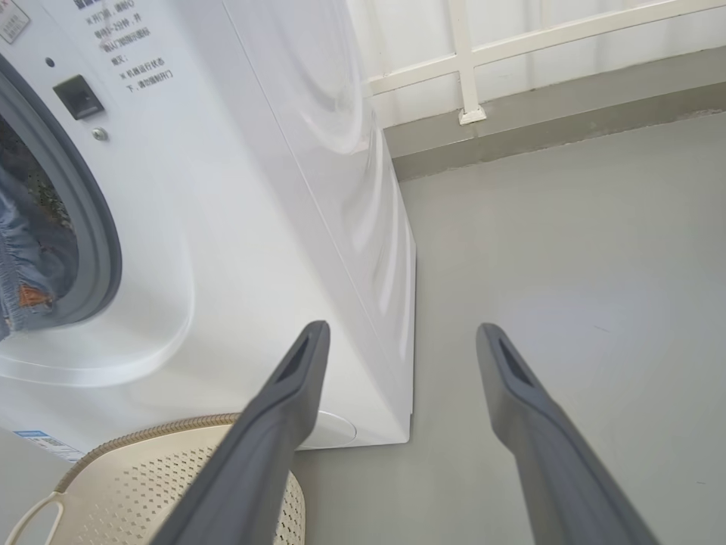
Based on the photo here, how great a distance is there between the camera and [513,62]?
97.2 cm

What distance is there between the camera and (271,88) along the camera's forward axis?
0.812 feet

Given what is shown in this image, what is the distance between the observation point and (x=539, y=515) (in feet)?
0.200

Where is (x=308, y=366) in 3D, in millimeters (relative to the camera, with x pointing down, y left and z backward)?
(22, 12, -87)

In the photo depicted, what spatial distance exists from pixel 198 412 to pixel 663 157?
939 millimetres

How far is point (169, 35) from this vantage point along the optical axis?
0.181 meters

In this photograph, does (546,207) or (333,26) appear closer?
(333,26)

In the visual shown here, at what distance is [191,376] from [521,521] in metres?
0.358

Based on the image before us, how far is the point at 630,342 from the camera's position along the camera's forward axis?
45.2cm

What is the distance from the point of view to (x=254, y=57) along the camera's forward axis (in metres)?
0.230

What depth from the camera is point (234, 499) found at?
58 millimetres

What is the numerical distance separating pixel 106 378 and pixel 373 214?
1.117 ft

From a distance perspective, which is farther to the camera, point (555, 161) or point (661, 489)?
point (555, 161)

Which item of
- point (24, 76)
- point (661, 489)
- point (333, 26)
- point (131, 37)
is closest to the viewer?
point (131, 37)

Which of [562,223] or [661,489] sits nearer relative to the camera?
[661,489]

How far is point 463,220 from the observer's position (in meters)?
0.774

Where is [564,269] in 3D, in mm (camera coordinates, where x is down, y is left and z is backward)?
(-4, -327, -582)

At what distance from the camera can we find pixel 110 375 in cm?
40.7

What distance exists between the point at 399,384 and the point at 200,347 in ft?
0.716

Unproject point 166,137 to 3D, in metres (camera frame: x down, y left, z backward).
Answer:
(-0.075, 0.109, -0.214)

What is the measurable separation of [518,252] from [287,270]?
50.6 cm

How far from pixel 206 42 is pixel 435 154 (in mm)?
807

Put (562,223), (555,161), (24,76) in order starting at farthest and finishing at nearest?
(555,161) > (562,223) > (24,76)
